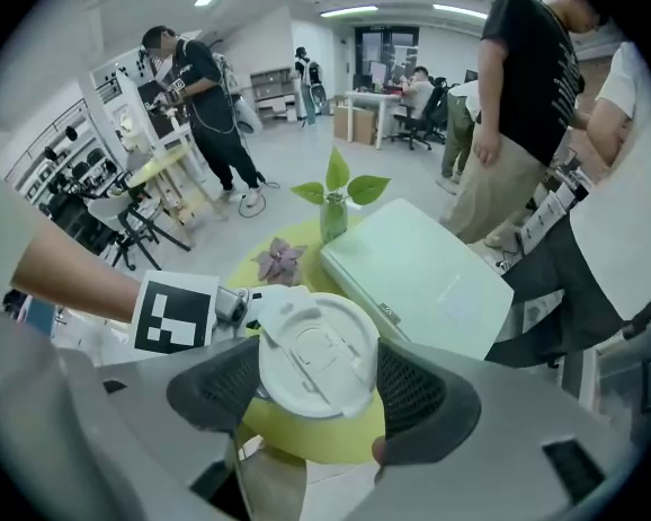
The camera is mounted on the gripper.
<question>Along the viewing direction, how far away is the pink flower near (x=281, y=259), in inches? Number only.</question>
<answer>11.7</answer>
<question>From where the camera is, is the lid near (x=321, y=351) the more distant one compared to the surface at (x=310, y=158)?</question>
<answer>No</answer>
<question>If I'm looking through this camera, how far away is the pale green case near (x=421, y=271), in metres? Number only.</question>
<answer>0.283</answer>
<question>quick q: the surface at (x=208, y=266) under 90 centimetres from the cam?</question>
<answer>No</answer>
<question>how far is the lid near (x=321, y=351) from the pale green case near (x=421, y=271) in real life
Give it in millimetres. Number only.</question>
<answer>262</answer>
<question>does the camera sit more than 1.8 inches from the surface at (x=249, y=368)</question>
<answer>Yes</answer>
